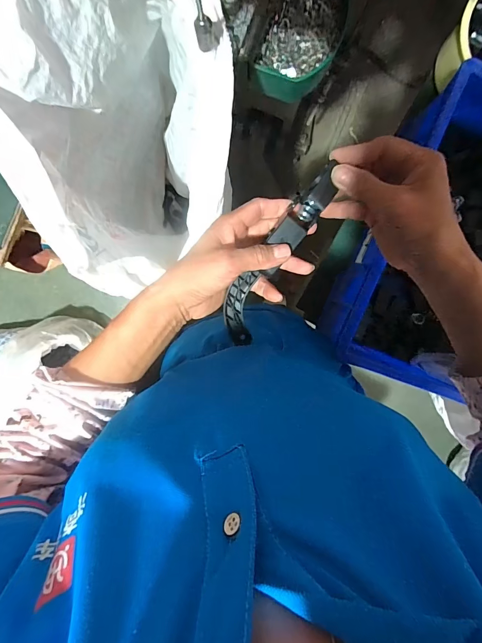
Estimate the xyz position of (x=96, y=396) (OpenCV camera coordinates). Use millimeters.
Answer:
(-124, 65, 293)

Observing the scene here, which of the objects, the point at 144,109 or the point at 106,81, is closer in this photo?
the point at 106,81

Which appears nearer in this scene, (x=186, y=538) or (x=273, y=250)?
(x=186, y=538)

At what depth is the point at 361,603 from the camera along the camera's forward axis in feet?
0.438

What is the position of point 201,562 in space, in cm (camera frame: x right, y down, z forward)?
(-1.7, 10.5, 14.8)

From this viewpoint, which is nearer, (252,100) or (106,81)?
(106,81)

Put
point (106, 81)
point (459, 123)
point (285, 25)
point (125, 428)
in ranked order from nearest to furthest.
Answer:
point (125, 428) → point (285, 25) → point (459, 123) → point (106, 81)

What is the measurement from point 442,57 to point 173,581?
572 millimetres

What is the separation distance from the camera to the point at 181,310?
30.7cm

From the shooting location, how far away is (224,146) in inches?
13.60

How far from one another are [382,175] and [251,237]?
0.131 metres

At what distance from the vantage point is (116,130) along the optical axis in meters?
0.656

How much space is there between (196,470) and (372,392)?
1.366 meters

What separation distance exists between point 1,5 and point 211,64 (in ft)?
0.733

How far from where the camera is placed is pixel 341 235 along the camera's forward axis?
0.505m

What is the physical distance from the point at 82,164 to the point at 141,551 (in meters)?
0.630

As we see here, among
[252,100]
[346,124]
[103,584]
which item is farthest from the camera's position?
[346,124]

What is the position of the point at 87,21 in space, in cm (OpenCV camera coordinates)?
(-18.4, -36.0, 40.9)

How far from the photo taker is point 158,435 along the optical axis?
0.721ft

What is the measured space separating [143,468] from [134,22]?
1.910 feet

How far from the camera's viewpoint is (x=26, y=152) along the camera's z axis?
37.7 centimetres

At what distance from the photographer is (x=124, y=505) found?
18.2cm

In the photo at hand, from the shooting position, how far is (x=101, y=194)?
723 millimetres
